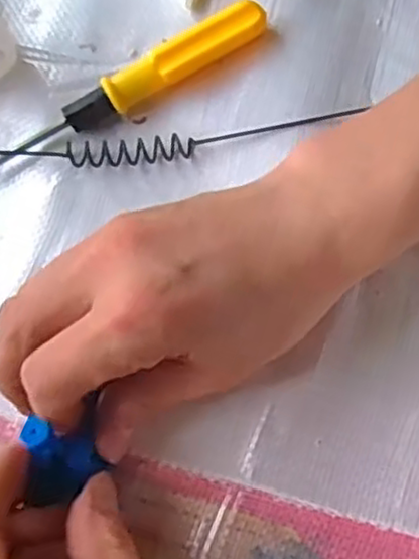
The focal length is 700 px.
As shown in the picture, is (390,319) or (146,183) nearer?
(390,319)

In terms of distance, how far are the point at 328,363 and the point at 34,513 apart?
12.7 cm

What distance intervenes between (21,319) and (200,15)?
0.17 metres

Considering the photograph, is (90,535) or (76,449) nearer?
(90,535)

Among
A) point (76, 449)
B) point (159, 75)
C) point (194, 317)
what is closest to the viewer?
point (194, 317)

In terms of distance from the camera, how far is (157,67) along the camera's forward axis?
31.2 cm

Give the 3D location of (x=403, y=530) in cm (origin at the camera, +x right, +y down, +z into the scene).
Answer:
(7.5, 9.5, 27.0)

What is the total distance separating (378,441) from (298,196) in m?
0.11

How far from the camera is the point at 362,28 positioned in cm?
32.6

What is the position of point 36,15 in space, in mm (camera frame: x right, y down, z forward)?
(-84, -130, 346)

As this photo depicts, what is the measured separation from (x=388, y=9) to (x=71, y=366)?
223 mm

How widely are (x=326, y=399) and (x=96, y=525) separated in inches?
3.92

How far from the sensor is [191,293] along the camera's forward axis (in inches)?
9.12

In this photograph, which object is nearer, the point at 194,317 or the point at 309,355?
the point at 194,317

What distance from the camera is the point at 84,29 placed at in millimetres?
340

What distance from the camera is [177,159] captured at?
1.042ft

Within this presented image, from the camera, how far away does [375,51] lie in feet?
1.06

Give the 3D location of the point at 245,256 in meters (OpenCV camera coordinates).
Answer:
(0.013, -0.008, 0.240)

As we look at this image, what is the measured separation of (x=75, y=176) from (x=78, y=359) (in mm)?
115

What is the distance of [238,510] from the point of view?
0.28 metres

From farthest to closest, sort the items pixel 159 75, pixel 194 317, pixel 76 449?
pixel 159 75
pixel 76 449
pixel 194 317

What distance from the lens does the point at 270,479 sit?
11.15 inches

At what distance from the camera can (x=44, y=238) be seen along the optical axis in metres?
0.32
